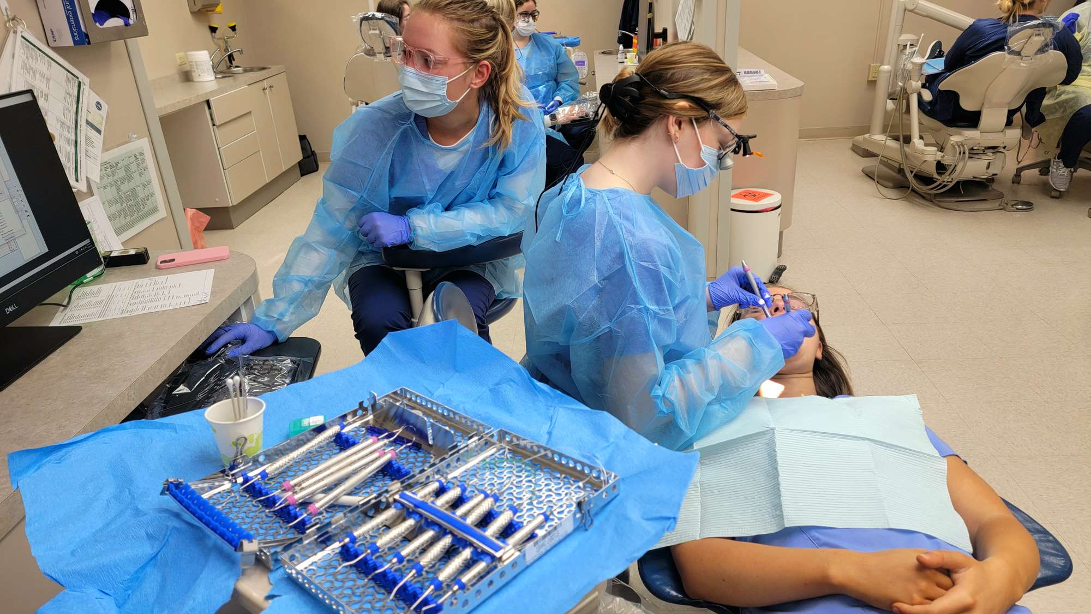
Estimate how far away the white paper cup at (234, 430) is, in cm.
97.5
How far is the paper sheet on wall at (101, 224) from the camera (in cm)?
176.2
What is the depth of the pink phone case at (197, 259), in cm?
172.5
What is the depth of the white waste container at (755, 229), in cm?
312.9
